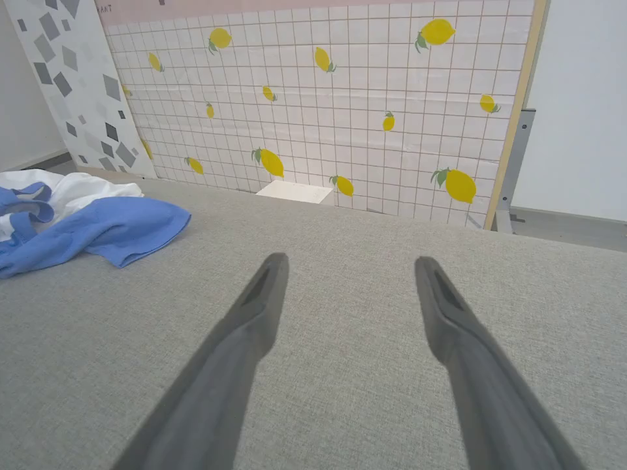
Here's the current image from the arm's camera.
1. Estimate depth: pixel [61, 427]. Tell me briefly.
Somewhere near 22.0cm.
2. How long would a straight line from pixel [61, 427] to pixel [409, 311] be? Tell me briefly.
Somewhere around 26.3cm.
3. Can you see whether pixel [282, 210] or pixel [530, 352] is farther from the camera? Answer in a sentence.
The more distant is pixel [282, 210].
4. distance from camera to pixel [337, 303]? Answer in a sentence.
It's roughly 28.5cm from the lens.
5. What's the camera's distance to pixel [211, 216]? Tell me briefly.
44.5cm or so.
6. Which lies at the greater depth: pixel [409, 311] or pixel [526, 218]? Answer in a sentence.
Pixel [526, 218] is deeper.
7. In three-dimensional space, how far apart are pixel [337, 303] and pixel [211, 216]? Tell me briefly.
roughly 24.0cm
